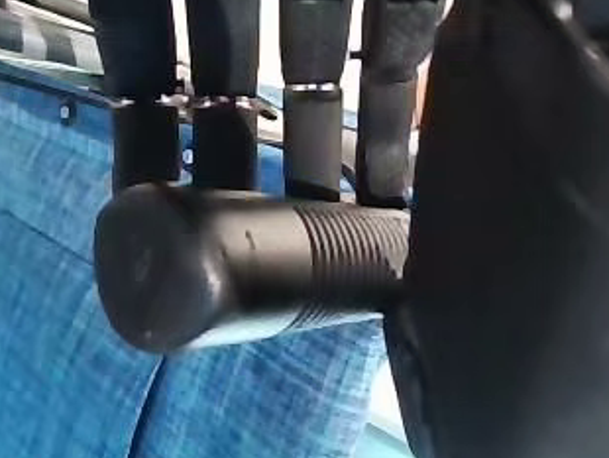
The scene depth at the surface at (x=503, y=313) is seven centimetres.
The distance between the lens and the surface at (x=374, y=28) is thirteen centimetres.
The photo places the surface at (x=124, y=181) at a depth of fourteen centimetres.
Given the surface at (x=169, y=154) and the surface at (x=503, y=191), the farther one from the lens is the surface at (x=169, y=154).
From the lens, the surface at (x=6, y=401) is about thirty-five centimetres away.
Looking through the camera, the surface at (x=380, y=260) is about eleven centimetres away.
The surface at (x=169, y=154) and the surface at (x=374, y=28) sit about six centimetres from each other.
